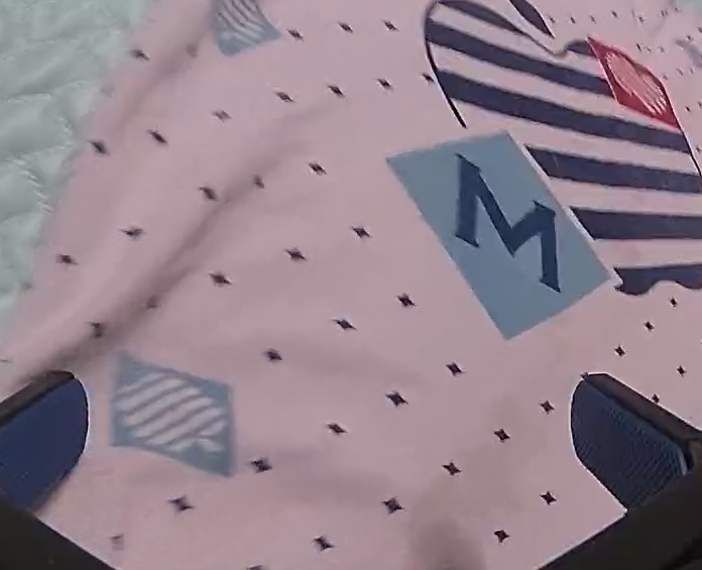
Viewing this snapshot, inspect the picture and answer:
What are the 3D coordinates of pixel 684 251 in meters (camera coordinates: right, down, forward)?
(0.144, -0.012, 0.304)

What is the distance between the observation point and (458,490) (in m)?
0.193

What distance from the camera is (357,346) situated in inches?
7.75

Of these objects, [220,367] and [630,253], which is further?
[630,253]

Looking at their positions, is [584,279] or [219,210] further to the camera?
[584,279]

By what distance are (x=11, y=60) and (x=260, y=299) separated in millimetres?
93

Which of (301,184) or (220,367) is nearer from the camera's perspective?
(220,367)

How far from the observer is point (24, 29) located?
0.186m

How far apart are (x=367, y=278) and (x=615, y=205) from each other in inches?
5.26

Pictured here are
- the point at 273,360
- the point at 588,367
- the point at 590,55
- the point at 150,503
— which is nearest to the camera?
the point at 150,503

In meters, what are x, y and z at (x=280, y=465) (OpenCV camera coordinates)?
(-0.016, 0.042, 0.172)

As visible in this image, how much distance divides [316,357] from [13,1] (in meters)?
0.131

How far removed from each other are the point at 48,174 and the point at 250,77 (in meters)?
0.067

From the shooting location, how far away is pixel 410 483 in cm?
18.7

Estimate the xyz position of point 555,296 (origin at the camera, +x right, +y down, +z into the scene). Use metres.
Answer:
(0.068, 0.005, 0.246)

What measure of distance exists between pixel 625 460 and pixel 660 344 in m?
0.161

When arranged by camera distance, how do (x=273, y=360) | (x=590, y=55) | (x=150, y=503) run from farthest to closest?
(x=590, y=55) > (x=273, y=360) > (x=150, y=503)

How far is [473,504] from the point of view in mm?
193

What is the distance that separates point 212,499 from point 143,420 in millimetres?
23

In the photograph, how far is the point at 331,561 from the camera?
0.167 meters

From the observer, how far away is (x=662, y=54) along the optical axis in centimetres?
39.6

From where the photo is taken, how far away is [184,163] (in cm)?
19.0

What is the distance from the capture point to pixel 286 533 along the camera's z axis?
164mm
